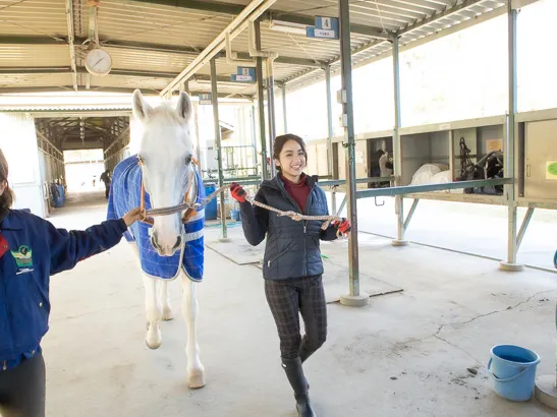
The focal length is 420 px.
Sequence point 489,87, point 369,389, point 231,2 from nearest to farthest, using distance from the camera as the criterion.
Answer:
point 369,389
point 231,2
point 489,87

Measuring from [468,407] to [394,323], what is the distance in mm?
1141

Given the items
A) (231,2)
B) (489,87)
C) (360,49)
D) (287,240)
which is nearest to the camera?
(287,240)

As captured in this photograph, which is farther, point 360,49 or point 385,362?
point 360,49

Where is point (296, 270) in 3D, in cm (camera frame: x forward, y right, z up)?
(189, 8, -27)

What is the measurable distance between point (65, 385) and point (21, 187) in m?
10.0

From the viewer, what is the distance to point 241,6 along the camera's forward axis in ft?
17.3

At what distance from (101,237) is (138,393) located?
131 cm

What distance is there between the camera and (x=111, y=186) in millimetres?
3444

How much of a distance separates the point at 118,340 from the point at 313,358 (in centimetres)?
150

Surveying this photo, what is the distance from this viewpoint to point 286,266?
1889 millimetres

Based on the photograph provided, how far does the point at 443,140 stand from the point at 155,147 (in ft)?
18.4

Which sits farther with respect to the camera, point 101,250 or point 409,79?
point 409,79

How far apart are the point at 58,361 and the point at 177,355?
0.79m

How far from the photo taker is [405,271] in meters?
4.83

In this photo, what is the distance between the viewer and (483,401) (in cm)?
213

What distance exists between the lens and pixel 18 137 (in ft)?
36.8

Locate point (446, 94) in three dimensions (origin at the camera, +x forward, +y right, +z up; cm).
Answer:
(1610, 645, 439)

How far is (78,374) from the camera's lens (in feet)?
8.71

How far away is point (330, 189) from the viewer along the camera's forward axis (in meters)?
7.11

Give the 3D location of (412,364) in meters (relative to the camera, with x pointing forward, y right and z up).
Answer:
(2.55, 0.82, -0.95)

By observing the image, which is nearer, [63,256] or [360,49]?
[63,256]

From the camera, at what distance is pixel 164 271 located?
2452mm
